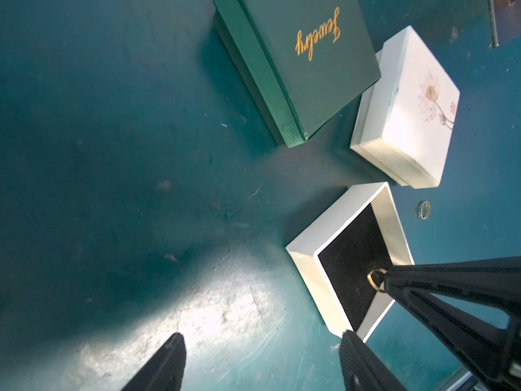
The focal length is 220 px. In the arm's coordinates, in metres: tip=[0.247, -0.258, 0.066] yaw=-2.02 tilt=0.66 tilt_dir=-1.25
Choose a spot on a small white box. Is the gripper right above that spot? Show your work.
Small white box: pixel (408, 108)
Spot straight below the gripper: (223, 289)
Error right in the picture ~ 0.133 m
Error up in the picture ~ 0.118 m
Picture right, in the arm's axes = (cos(yaw), sin(yaw)) = (cos(-2.02), sin(-2.02)) = (-0.434, -0.901)
Picture up, in the arm's axes = (-sin(yaw), cos(yaw)) = (0.901, -0.434)
Move = error right * picture right + error up * picture up = 0.133 * (-0.434, -0.901) + 0.118 * (0.901, -0.434) = (0.049, -0.171) m
Goal = tip + move = (0.247, -0.258) + (0.049, -0.171) = (0.296, -0.429) m
Distance to move = sqrt(0.049**2 + (-0.171)**2) = 0.178 m
Lined up (within 0.02 m)? 0.178 >= 0.02, so no
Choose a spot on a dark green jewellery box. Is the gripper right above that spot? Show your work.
Dark green jewellery box: pixel (297, 45)
Spot straight below the gripper: (223, 289)
Error right in the picture ~ 0.031 m
Error up in the picture ~ 0.132 m
Picture right, in the arm's axes = (cos(yaw), sin(yaw)) = (cos(-2.02), sin(-2.02)) = (-0.434, -0.901)
Picture up, in the arm's axes = (-sin(yaw), cos(yaw)) = (0.901, -0.434)
Move = error right * picture right + error up * picture up = 0.031 * (-0.434, -0.901) + 0.132 * (0.901, -0.434) = (0.105, -0.085) m
Goal = tip + move = (0.247, -0.258) + (0.105, -0.085) = (0.352, -0.343) m
Distance to move = sqrt(0.105**2 + (-0.085)**2) = 0.135 m
Lined up (within 0.02 m)? 0.135 >= 0.02, so no
